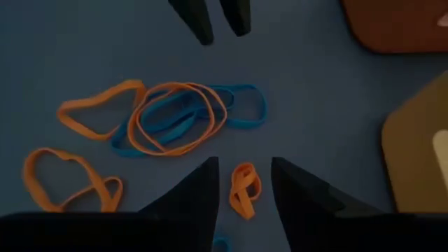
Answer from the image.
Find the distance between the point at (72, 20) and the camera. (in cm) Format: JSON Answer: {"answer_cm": 20.4}
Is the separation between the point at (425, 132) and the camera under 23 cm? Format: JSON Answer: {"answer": true}
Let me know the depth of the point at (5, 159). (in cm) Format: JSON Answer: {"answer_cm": 16.3}
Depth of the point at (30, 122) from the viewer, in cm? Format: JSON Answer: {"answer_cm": 17.3}
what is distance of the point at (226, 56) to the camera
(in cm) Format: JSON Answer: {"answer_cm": 20.6}
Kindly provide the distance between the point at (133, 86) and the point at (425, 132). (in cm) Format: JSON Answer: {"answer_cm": 19.8}
